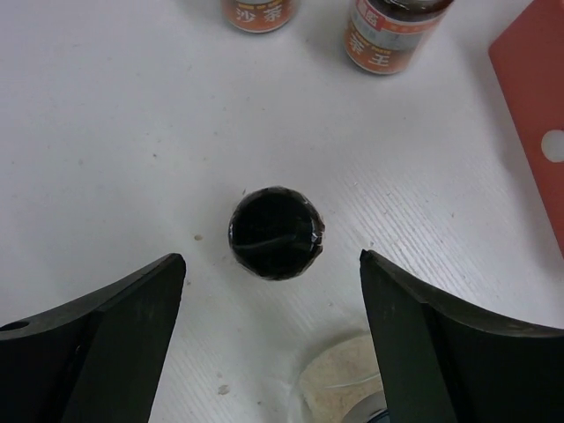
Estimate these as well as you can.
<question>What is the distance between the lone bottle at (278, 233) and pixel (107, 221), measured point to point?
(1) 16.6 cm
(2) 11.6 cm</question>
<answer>(1)</answer>
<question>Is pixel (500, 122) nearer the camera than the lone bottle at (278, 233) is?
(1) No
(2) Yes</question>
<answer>(1)</answer>
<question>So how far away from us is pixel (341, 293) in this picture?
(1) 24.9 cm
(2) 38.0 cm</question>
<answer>(1)</answer>
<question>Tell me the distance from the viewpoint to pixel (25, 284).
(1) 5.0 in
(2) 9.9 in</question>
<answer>(2)</answer>
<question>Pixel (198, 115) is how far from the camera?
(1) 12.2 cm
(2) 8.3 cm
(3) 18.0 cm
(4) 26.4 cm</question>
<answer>(4)</answer>
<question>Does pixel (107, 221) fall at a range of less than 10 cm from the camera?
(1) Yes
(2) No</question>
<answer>(2)</answer>
